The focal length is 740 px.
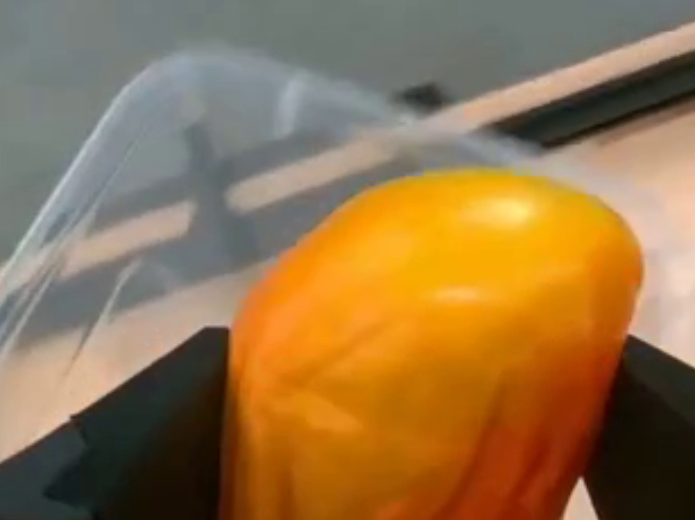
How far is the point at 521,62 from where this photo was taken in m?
1.51

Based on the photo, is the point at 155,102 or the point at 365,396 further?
the point at 155,102

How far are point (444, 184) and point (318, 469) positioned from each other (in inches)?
1.48

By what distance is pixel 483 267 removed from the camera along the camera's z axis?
83 millimetres

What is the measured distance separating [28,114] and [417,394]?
1629 mm

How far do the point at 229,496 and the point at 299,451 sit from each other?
13 millimetres

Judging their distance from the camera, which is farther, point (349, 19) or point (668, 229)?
point (349, 19)

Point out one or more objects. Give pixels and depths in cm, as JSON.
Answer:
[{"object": "orange-and-red toy fruit", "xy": [428, 405], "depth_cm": 8.2}]

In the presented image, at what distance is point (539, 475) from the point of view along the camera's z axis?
0.09m

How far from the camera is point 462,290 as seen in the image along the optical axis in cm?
8.2

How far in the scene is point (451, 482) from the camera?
8.4 centimetres

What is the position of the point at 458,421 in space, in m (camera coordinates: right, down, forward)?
(0.012, 0.018, 0.082)

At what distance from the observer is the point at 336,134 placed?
24.0 cm

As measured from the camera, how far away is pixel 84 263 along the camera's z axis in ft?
1.24

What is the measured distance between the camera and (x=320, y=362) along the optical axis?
0.274 ft

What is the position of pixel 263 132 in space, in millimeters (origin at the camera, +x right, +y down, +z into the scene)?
(-28, -43, 243)

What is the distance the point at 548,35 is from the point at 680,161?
1.24m
